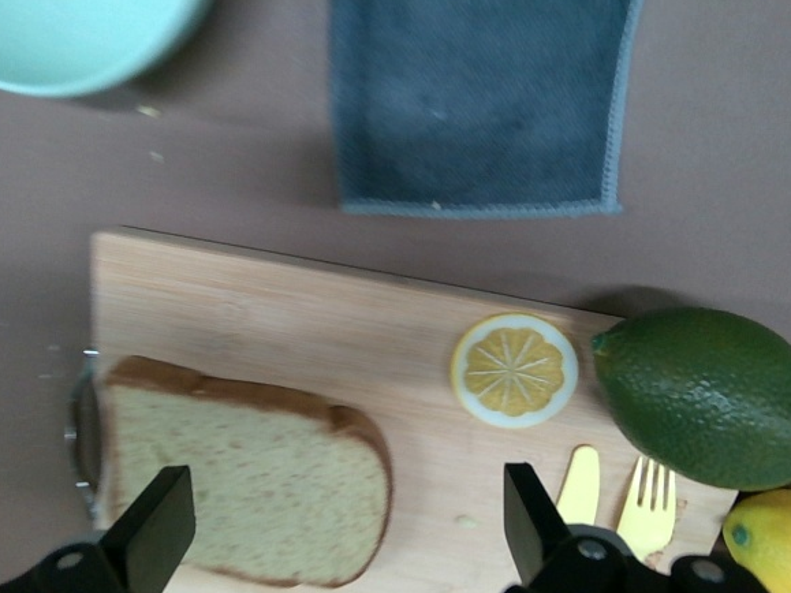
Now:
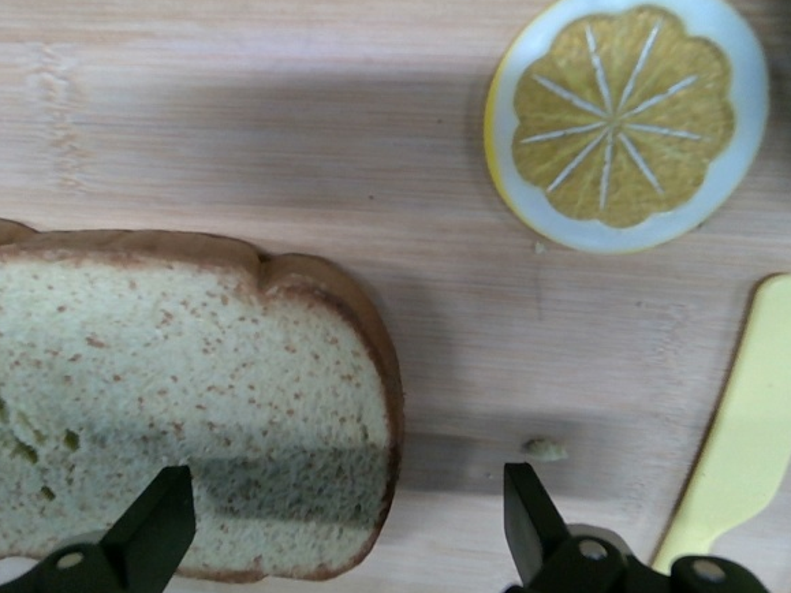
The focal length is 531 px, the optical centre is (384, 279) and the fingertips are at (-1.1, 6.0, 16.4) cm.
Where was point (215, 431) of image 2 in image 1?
[290, 498]
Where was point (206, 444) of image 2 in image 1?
[283, 505]
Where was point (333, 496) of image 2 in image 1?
[349, 538]
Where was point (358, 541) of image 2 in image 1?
[359, 565]
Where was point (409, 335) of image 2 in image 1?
[400, 454]
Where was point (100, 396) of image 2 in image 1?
[229, 473]
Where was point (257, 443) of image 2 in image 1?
[313, 506]
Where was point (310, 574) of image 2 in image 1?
[326, 584]
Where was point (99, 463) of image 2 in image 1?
[215, 510]
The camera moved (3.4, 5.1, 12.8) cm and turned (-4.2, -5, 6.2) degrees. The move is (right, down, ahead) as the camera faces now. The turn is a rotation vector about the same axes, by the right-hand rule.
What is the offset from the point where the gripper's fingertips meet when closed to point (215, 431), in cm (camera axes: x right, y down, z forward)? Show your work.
Same point in image 1: (290, 498)
Lens distortion: small
Without the rotation = (290, 498) rotated by (4.2, 5, -6.2) degrees = (360, 458)
Disparity in x = 360 − 215 = 145 px
Pixels from centre = 360 − 384 = -24 px
Depth = (focal length × move right − pixels from centre × move ahead) / disparity = (531 × 3.4 − (-24) × 12.8) / 145 = (1805.4 − (-307.2)) / 145 = 2112.6 / 145 = 14.6 cm
Right of the camera = (x − centre x) × depth / focal length = (215 − 384) × 14.6 / 531 = -4.6 cm
Down from the camera = (y − centre y) × depth / focal length = (431 − 279) × 14.6 / 531 = 4.2 cm
From the fingertips = (right, down, depth) − fingertips = (-4.6, 4.2, 14.6) − (-1.1, 6.0, 16.4) = (-3.5, -1.8, -1.8) cm
Between the fingers? no
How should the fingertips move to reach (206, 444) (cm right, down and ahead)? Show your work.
Same point in image 1: (283, 505)
Lens distortion: small
Without the rotation = (283, 505) rotated by (4.2, 5, -6.2) degrees = (354, 465)
Disparity in x = 354 − 206 = 148 px
Pixels from centre = 354 − 384 = -30 px
Depth = (focal length × move right − pixels from centre × move ahead) / disparity = (531 × 3.4 − (-30) × 12.8) / 148 = (1805.4 − (-384)) / 148 = 2189.4 / 148 = 14.8 cm
Right of the camera = (x − centre x) × depth / focal length = (206 − 384) × 14.8 / 531 = -5.0 cm
Down from the camera = (y − centre y) × depth / focal length = (444 − 279) × 14.8 / 531 = 4.6 cm
From the fingertips = (right, down, depth) − fingertips = (-5.0, 4.6, 14.8) − (-1.1, 6.0, 16.4) = (-3.9, -1.4, -1.6) cm
Between the fingers? maybe
